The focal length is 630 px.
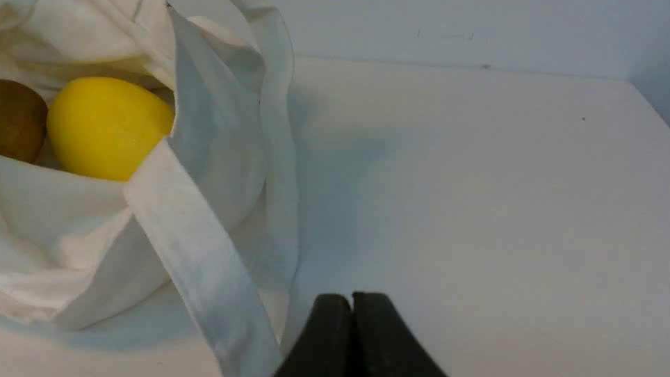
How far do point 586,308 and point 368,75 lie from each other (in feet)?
1.042

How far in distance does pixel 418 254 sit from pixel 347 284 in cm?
5.3

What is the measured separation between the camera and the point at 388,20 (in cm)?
59.1

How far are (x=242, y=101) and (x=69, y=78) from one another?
0.160m

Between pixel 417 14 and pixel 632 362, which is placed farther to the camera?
pixel 417 14

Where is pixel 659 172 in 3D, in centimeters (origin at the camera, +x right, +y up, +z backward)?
(25.1, 1.3, -49.1)

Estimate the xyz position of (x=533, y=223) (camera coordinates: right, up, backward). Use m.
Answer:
(0.131, -0.023, -0.419)

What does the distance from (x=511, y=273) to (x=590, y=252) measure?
6.2cm

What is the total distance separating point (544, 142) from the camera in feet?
1.689

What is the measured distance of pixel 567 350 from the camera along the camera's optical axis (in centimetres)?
32.8

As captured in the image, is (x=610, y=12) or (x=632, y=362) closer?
(x=632, y=362)

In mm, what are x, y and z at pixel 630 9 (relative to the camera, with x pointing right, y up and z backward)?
(270, 164, -578)

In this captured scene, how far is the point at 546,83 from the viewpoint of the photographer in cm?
61.6

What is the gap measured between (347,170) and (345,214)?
5.4 centimetres

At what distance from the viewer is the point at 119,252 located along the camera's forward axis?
0.286 metres

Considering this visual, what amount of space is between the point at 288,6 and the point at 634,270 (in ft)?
1.224

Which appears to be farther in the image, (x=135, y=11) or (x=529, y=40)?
(x=529, y=40)

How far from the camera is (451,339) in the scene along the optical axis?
1.075 ft

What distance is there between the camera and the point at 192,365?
0.304 metres

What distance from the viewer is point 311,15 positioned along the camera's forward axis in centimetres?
59.1

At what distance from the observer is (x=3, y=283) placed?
0.295 meters
